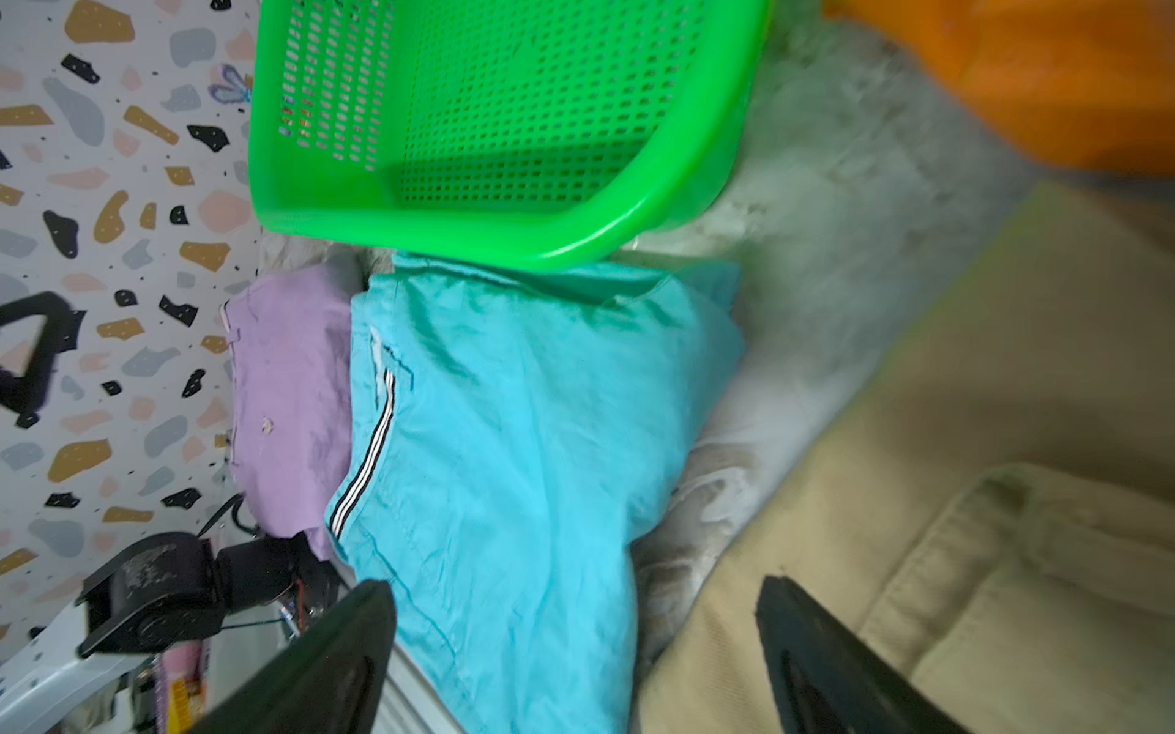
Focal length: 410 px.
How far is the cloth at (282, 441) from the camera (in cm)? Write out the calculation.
Physical size ≈ 25.2 cm
Opposite edges: (276, 535), (294, 271)
Size in pixels = sqrt((294 - 276)^2 + (535 - 271)^2) = 265 px
Distance from the camera = focal length * physical size / size in pixels = 410 * 25.2 / 265 = 39.0 cm
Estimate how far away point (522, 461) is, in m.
0.225
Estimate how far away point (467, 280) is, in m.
0.254
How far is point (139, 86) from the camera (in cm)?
51.7
